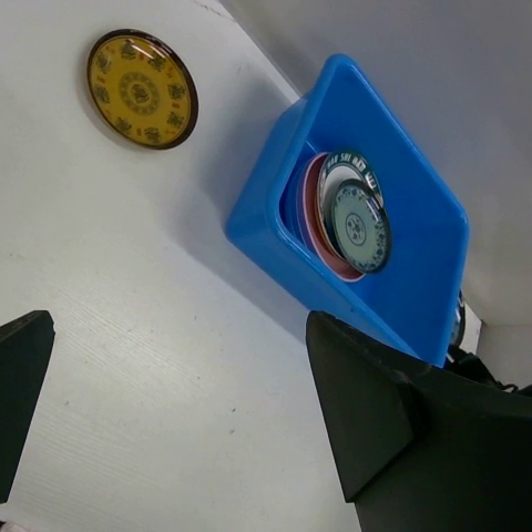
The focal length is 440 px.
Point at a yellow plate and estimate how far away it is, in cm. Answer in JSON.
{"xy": [141, 85], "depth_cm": 52.8}
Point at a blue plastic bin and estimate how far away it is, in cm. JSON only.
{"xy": [402, 305], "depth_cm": 70.5}
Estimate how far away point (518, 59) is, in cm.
55.0
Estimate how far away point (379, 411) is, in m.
0.093
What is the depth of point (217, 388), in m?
0.547
